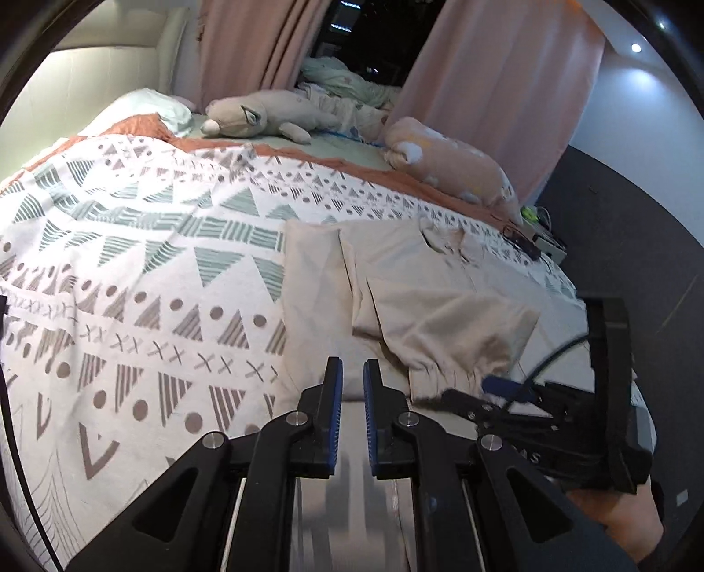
Find the distance between the surface at column 548, row 192 and the camera.
=> Around 151.8 cm.
The surface at column 494, row 299 is how far from the surface at column 331, row 291?
=> Around 18.2 cm.
Is it the surface at column 294, row 148 or the surface at column 435, row 267 that's closer to the camera?
=> The surface at column 435, row 267.
Tell me the distance from the viewpoint to the surface at column 494, row 299.
=> Around 26.9 cm.
Of the surface at column 331, row 291 and the surface at column 295, row 429, is the latter farther from the camera? Return a boolean.
=> False
How much distance separates the camera from the surface at column 272, row 176?
=> Around 50.9 cm.
